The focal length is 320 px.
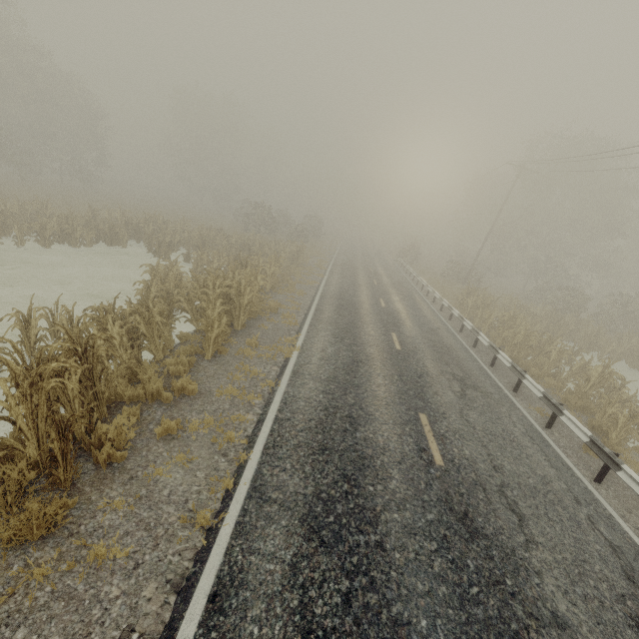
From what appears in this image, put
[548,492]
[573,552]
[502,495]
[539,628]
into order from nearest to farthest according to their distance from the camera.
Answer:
[539,628]
[573,552]
[502,495]
[548,492]

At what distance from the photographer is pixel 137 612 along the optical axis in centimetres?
357

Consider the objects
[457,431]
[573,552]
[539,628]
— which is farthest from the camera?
[457,431]

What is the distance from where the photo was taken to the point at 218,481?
532 centimetres

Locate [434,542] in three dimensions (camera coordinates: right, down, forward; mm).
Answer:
(1751, 3389, 4852)

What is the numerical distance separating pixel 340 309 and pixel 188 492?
1144 centimetres

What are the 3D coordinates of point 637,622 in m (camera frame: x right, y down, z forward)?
(4.42, 4.21, 4.44)

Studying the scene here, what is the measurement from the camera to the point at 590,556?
5.29 m

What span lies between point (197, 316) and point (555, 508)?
10.6 m

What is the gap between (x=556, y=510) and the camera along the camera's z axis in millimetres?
6090

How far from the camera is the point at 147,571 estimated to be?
3.95 metres

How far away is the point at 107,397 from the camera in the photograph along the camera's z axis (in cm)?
651

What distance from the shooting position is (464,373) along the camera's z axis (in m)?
11.4

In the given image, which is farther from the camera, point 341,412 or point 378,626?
point 341,412

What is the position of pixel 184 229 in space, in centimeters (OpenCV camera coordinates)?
(-977, -652, 2306)

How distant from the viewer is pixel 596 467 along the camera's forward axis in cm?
813

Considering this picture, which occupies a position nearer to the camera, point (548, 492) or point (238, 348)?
point (548, 492)

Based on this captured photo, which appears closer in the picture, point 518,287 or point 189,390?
point 189,390

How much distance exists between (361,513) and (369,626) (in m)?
1.46

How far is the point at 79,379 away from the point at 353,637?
579 cm

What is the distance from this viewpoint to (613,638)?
4.15 metres

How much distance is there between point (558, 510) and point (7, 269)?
20.5 m
